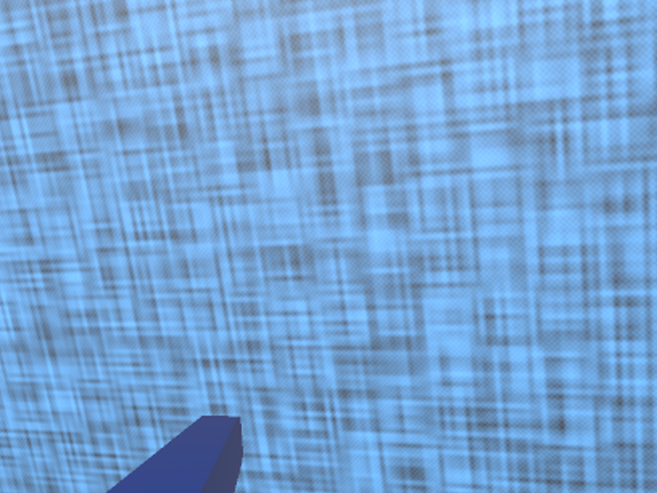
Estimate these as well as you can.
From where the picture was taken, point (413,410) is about 13.6 centimeters away.
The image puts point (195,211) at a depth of 14.3 centimeters.
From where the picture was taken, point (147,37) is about 13.8 centimeters away.
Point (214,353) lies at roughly 15.0 centimeters from the camera.
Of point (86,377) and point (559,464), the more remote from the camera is point (86,377).
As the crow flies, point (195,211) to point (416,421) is 5.9 centimeters.
